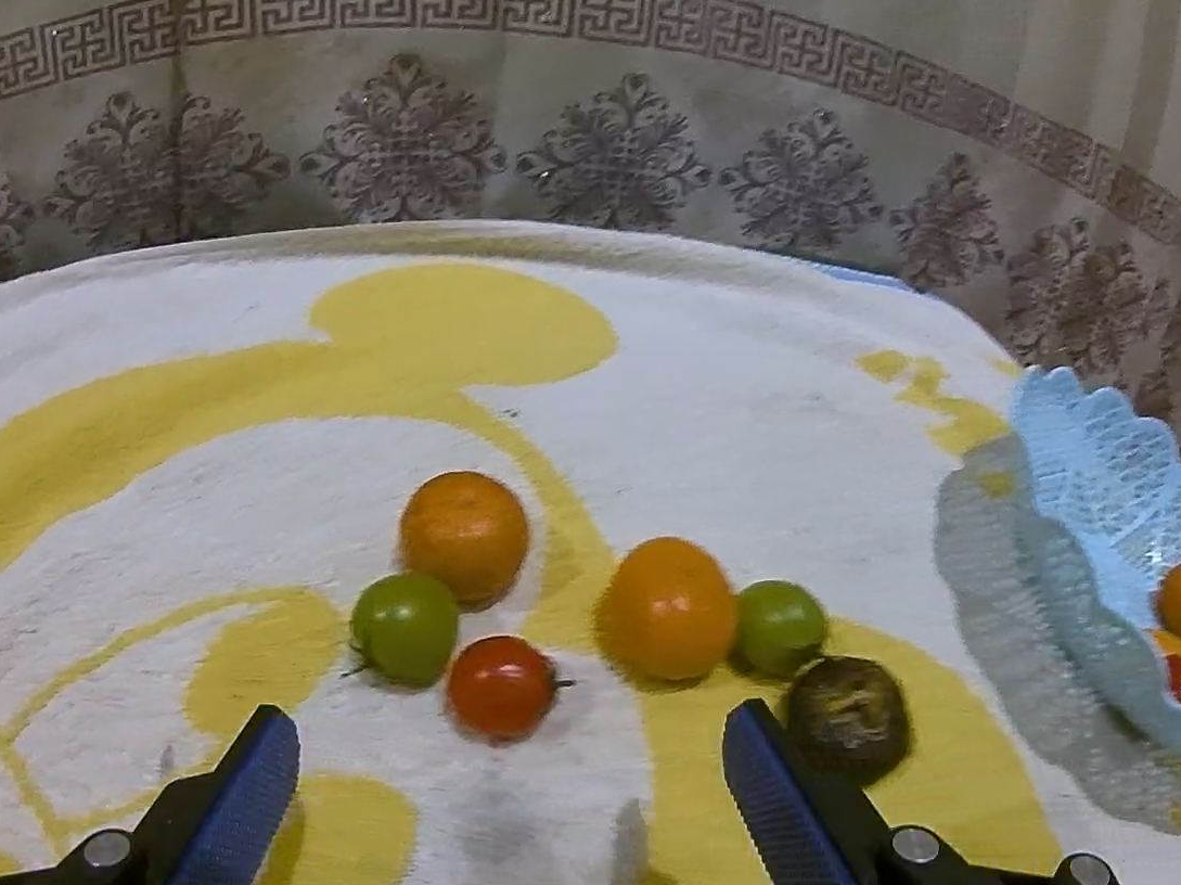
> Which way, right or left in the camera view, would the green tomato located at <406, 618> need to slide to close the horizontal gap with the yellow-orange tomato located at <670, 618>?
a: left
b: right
b
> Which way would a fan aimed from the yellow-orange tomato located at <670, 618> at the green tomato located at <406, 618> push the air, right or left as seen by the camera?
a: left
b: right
a
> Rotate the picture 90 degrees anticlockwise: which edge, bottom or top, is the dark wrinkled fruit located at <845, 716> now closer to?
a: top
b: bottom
a
